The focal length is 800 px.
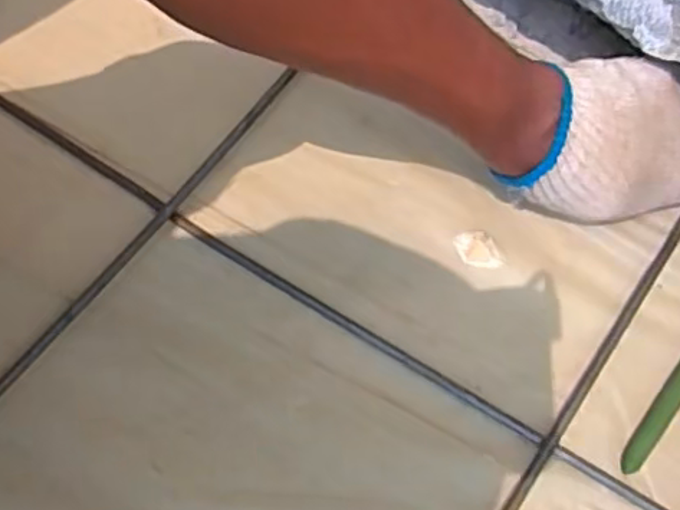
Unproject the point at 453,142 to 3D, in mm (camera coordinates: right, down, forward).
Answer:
(73, -73, 523)

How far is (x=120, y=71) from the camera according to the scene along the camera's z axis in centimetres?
53.5

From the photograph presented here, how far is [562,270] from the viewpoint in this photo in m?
0.493

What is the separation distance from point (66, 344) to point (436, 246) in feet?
0.747

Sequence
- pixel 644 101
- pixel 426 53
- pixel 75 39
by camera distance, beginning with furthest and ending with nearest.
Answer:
pixel 75 39 > pixel 644 101 > pixel 426 53

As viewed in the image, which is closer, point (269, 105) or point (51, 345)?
point (51, 345)

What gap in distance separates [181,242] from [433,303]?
0.519 ft

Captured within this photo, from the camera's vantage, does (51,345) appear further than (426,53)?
Yes

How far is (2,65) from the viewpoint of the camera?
0.529 m

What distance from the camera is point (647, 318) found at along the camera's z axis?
0.484m

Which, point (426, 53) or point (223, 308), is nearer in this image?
point (426, 53)

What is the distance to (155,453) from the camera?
1.468ft

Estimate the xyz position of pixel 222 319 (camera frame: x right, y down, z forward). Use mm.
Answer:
(-71, 39, 478)

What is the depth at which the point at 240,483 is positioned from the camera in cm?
44.7

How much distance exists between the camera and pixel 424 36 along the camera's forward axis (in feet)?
1.073

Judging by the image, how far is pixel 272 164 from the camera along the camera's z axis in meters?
0.513

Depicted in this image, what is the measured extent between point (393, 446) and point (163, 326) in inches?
5.97

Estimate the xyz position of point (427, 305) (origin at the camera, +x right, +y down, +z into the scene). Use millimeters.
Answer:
(53, 30, 484)

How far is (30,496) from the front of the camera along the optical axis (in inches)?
16.95

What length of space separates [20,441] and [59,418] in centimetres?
2.4

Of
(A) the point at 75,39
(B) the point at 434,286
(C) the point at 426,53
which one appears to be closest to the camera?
(C) the point at 426,53

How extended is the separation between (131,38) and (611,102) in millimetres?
313

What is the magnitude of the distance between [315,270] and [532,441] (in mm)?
161
